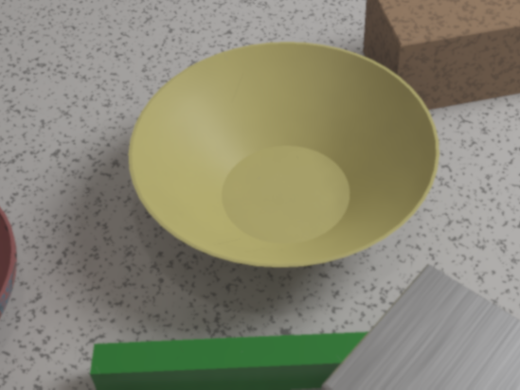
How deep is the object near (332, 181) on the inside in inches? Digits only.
1.5
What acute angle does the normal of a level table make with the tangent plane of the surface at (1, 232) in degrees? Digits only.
23
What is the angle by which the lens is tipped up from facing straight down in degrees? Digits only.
40
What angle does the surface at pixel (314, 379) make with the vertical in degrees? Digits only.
0
